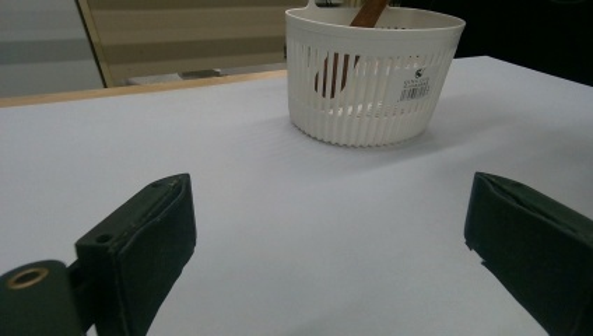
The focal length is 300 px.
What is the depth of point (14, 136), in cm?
27.0
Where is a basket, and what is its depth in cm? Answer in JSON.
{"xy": [367, 73], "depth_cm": 23.2}
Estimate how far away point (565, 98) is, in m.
0.403
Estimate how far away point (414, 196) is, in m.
0.222
